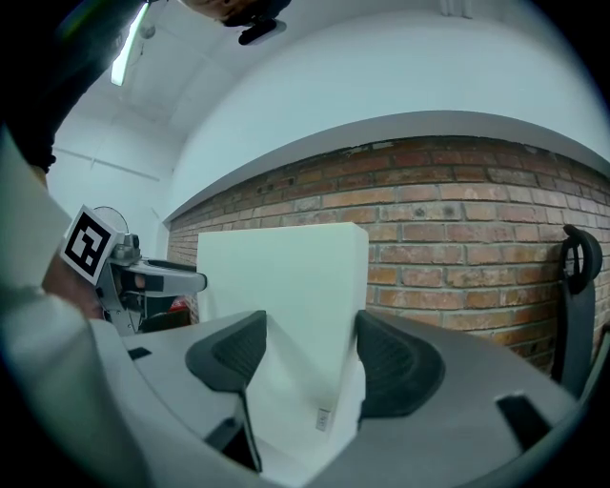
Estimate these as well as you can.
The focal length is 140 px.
Operator: Which is at a greater distance from the camera, the surface at (376, 191) or the surface at (190, 227)? Tell me briefly.
Robot: The surface at (190, 227) is deeper.
Operator: The surface at (396, 241) is less than 20 centimeters from camera, true?
Robot: no
Operator: How much farther off is the surface at (296, 186) than the surface at (355, 327)? Tell me briefly.
Robot: I'd say 47.5 centimeters.
